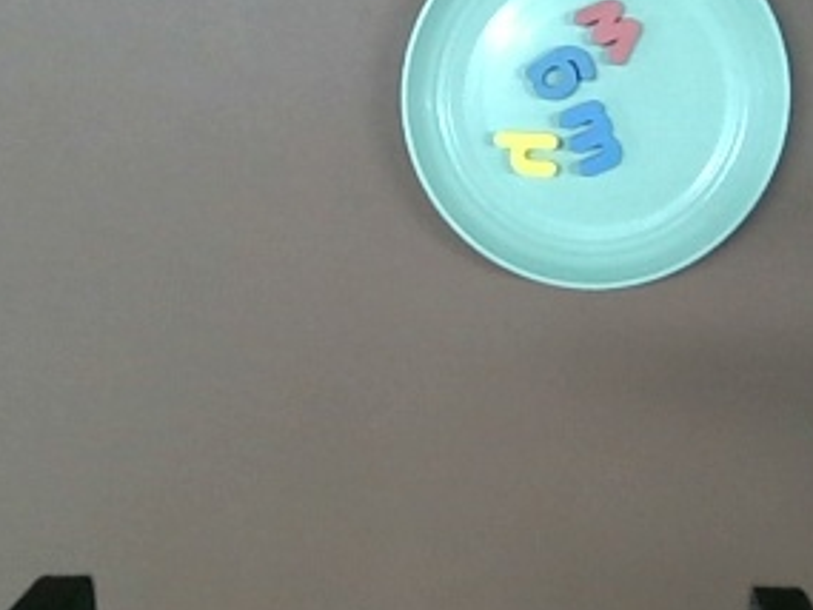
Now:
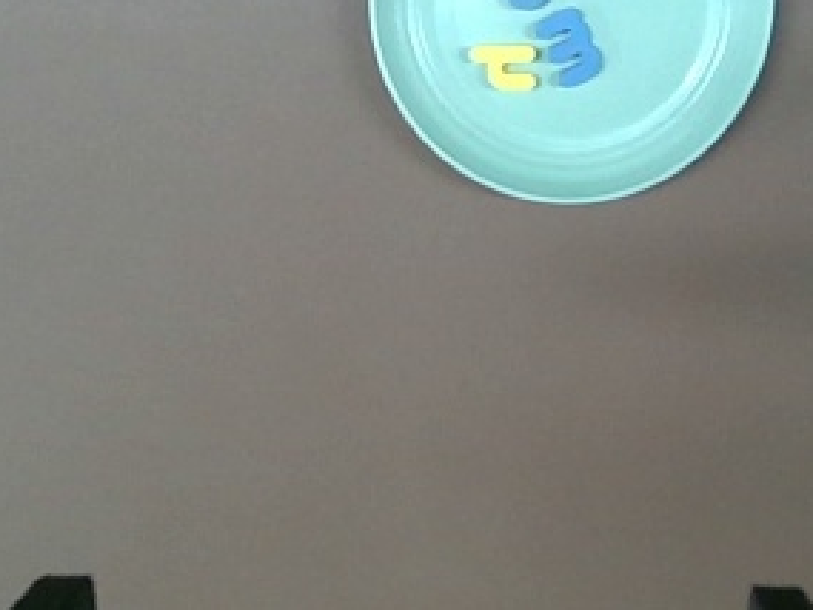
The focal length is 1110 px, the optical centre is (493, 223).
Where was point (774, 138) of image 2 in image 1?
[783, 237]
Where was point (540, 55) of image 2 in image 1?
[562, 144]
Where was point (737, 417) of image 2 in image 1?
[734, 510]
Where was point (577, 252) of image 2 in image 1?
[586, 336]
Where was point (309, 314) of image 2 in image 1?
[320, 381]
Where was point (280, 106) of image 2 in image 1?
[309, 177]
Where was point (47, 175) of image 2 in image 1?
[77, 228]
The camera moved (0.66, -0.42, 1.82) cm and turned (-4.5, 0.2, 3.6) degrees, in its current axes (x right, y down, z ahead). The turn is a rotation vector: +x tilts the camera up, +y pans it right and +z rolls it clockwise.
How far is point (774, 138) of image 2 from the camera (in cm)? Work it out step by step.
Match in image 1: (783, 237)
Lens distortion: small
With the camera's turn undone = (783, 237) rotated by (4.5, -0.2, -3.6) degrees = (777, 132)
Disparity in y = 132 - 138 = -6 px, too small to triangulate
Depth by eye ≈ 58.1 cm
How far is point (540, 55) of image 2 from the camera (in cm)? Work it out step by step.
Match in image 1: (562, 144)
Lens distortion: small
With the camera's turn undone = (562, 144) rotated by (4.5, -0.2, -3.6) degrees = (551, 52)
Disparity in x = 551 - 540 = 11 px
Pixels from centre = 551 - 493 = 58 px
Depth = (focal length * move right - pixels from centre * move ahead) / disparity = (1110 * 0.66 - 58 * 1.82) / 11 = (732.6 - 105.56) / 11 = 627.04 / 11 = 57.0 cm
